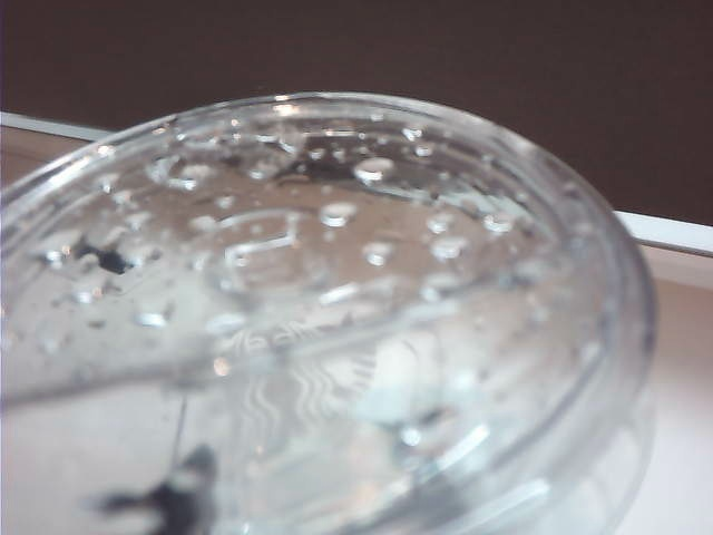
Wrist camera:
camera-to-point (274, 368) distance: 20.6 cm
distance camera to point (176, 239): 28.4 cm
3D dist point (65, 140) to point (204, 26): 24.6 cm
